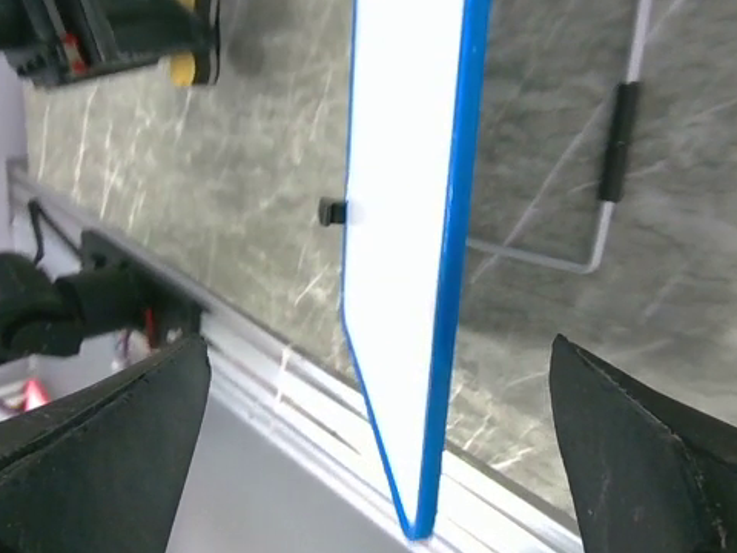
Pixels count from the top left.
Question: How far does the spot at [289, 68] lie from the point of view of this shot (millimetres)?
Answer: 399

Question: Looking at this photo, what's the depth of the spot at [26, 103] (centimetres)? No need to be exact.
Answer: 69

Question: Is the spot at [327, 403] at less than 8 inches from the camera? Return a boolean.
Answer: False

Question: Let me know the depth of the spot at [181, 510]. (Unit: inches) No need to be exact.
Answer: 25

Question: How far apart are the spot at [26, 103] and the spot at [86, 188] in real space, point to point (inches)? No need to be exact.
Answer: 6

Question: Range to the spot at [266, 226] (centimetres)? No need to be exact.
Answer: 45

